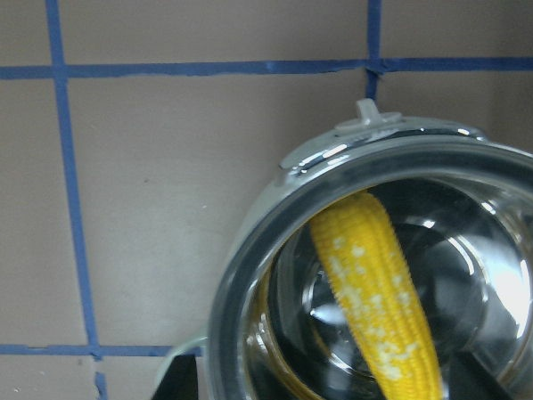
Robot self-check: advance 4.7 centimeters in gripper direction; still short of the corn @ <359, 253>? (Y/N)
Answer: Y.
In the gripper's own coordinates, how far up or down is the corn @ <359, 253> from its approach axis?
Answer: Up: 1.0 inches.
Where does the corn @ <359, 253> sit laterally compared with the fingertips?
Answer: Right: 1.2 inches.
